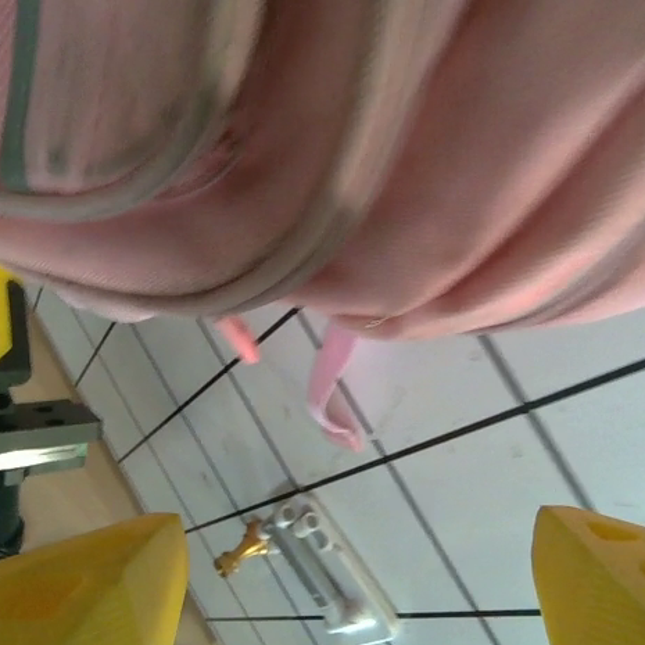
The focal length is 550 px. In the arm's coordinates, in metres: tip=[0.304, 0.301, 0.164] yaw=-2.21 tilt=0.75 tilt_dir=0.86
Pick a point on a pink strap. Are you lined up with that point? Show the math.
Pink strap: pixel (328, 408)
Going straight down, the gripper lands at: (639, 305)
Gap right in the picture ≈ -0.156 m
Gap up in the picture ≈ -0.101 m
Picture right, in the arm's axes = (cos(yaw), sin(yaw)) = (cos(-2.21), sin(-2.21)) = (-0.597, -0.803)
Picture up, in the arm's axes = (-sin(yaw), cos(yaw)) = (0.803, -0.597)
Move = gap right × picture right + gap up × picture up = -0.156 × (-0.597, -0.803) + (-0.101) × (0.803, -0.597) = (0.012, 0.186) m
Goal = tip + move = (0.304, 0.301) + (0.012, 0.186) = (0.316, 0.487) m
Length of the move = √(0.012² + 0.186²) = 0.186 m
Lined up (within 0.02 m)? 0.186 ≥ 0.02, so no
